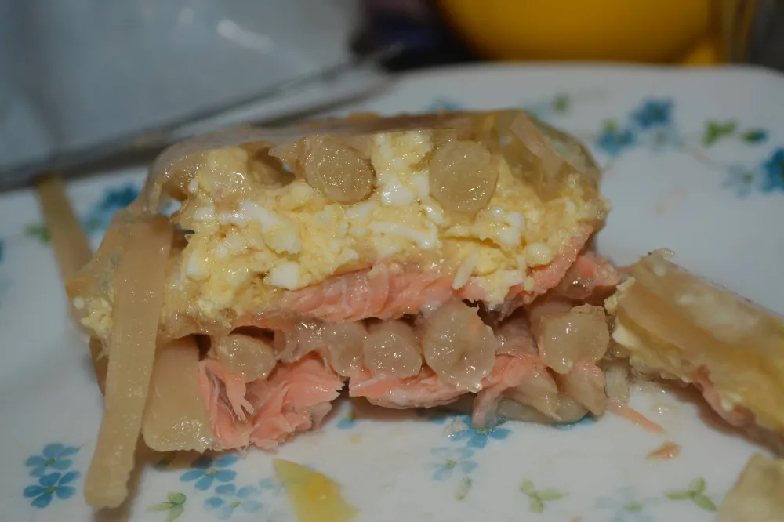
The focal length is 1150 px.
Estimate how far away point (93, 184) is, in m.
0.259
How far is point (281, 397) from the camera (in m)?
0.193
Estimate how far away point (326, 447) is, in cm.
19.3
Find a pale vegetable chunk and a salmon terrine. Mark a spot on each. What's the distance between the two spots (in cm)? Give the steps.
Pale vegetable chunk: pixel (129, 360), depth ≈ 18.4 cm
Salmon terrine: pixel (346, 283), depth ≈ 19.0 cm
Difference in the image plane ≈ 3.6 cm
Depth difference = 19.0 - 18.4 = 0.6 cm
Straight-line distance = sqrt(difference in the image plane^2 + depth difference^2) = sqrt(3.6^2 + 0.6^2) = 3.6 cm
